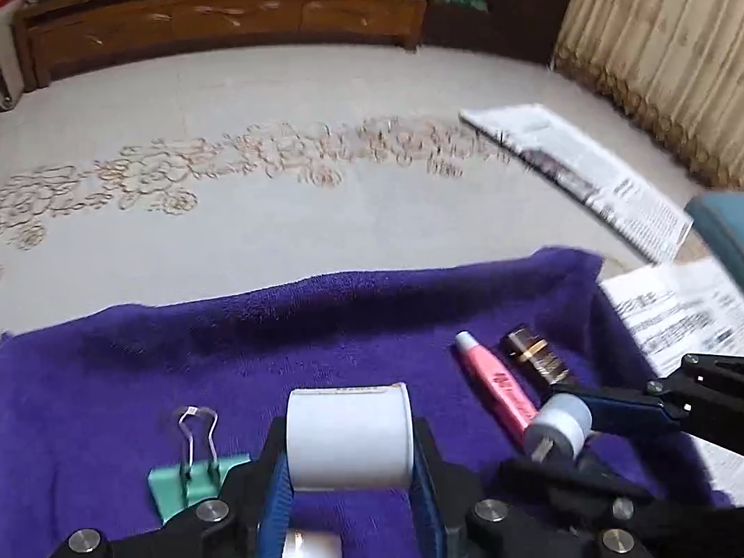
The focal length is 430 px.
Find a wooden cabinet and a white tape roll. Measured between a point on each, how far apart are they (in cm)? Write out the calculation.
Wooden cabinet: at (217, 25), depth ~ 140.0 cm
White tape roll: at (348, 436), depth ~ 10.3 cm
Offset in the image plane ~ 136.0 cm
Depth offset = 140.0 - 10.3 = 129.7 cm
Distance = sqrt(offset in the image plane**2 + depth offset**2) = sqrt(136.0**2 + 129.7**2) = 187.9 cm
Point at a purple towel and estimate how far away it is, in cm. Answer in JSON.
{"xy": [357, 325], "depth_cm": 21.2}
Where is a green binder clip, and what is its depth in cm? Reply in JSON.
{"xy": [186, 475], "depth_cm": 14.6}
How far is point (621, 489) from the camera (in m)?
0.102
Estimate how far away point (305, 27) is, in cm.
154.7
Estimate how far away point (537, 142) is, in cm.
41.8
